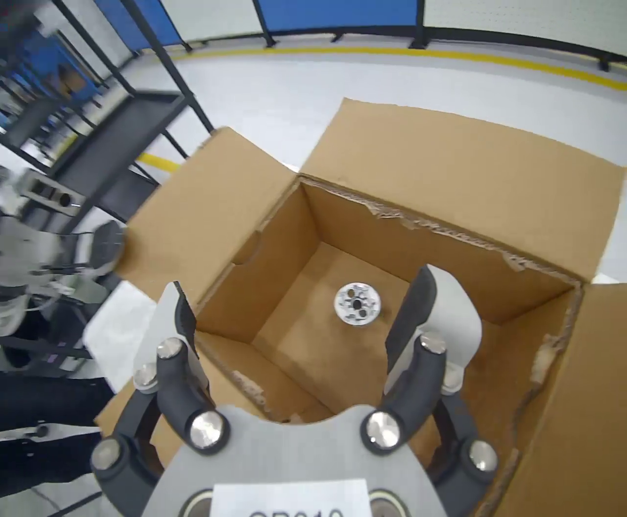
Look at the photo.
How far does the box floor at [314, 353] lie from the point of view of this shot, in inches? 14.2 inches.
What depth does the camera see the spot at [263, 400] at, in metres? 0.215 metres.
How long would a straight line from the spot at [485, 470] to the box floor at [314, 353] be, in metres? 0.310 metres.
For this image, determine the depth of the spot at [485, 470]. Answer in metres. 0.062 metres.
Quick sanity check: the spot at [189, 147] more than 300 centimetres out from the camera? No.
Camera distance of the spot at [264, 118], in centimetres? 177.6 centimetres.
